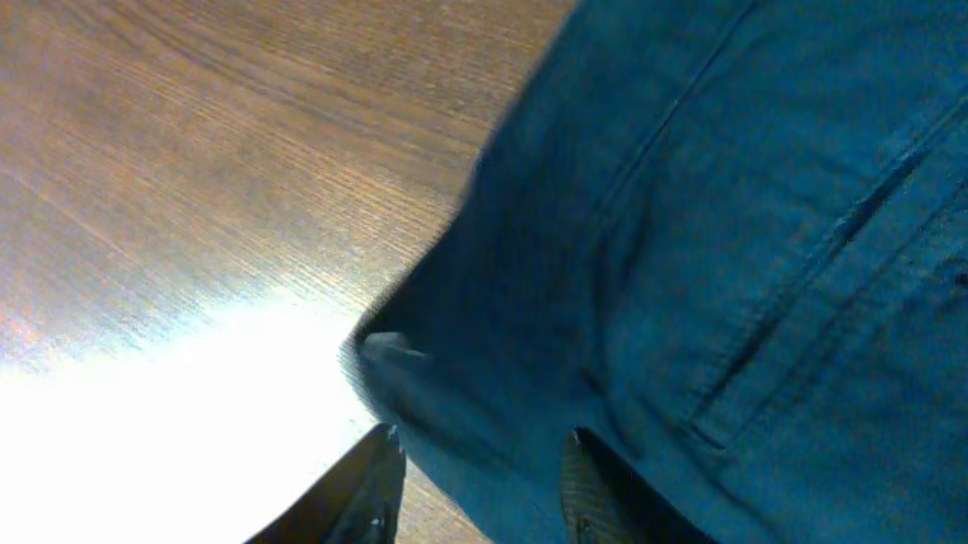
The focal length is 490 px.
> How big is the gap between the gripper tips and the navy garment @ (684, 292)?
10.5cm
